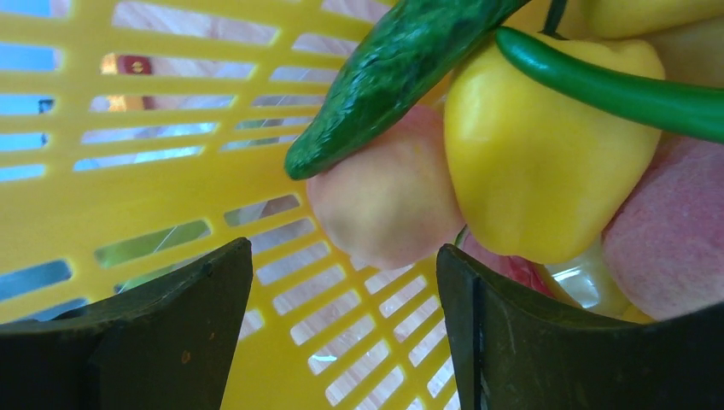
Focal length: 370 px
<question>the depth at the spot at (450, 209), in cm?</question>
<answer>15.1 cm</answer>
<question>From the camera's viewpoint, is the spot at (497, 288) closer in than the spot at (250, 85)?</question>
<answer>yes</answer>
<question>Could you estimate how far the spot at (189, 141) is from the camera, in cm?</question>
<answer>13.3 cm</answer>
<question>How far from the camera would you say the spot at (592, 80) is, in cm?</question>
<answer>9.8 cm</answer>
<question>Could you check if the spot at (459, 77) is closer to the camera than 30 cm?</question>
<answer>yes</answer>
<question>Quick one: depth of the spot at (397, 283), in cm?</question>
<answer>21.1 cm</answer>
